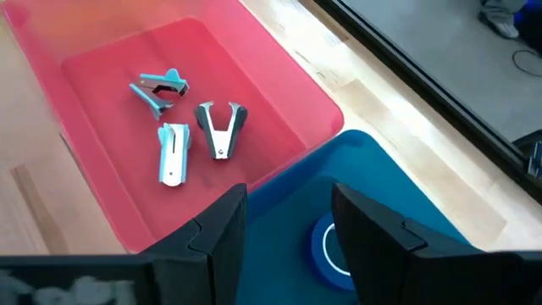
To be aimed dead at the blue tape roll @ (326, 245), I should move in my camera view down.
Moving straight along its axis, the tool tip reaches the level of the blue tape roll @ (326, 245) after 7.9 cm.
Laterally, the blue tape roll @ (326, 245) lies away from the gripper tips by 3.3 cm to the right.
